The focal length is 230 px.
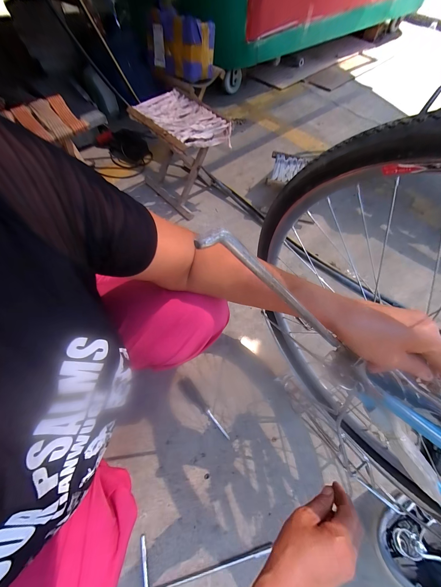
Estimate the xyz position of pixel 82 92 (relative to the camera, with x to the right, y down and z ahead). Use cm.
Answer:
(-73.7, -107.8, 123.9)

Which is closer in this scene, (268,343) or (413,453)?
(413,453)

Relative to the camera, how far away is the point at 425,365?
0.247 m

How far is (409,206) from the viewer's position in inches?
41.41

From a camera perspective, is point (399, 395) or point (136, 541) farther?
point (136, 541)

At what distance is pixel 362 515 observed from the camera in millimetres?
580

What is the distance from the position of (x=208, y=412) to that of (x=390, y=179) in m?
1.272

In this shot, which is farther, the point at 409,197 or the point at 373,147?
the point at 409,197

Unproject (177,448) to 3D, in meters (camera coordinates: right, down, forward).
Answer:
(-0.112, 0.410, 0.610)

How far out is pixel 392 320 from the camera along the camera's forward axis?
0.234 metres

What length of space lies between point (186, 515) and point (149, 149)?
4.659 ft

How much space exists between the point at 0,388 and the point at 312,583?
0.349 m

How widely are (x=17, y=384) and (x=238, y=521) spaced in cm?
63.8

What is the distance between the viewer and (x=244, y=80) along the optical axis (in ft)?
5.243

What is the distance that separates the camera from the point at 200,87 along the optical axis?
1.069 meters

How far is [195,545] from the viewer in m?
0.531

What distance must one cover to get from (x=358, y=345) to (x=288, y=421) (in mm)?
490

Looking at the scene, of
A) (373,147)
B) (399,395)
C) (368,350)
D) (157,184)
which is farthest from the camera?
(157,184)

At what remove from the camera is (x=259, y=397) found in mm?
670

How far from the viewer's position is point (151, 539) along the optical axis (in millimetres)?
530

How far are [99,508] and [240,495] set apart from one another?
1.262 feet

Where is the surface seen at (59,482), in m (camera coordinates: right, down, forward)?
(-0.152, 0.179, 0.219)

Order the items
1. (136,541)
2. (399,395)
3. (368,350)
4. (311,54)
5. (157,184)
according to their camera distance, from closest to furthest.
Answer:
(368,350) < (399,395) < (136,541) < (157,184) < (311,54)
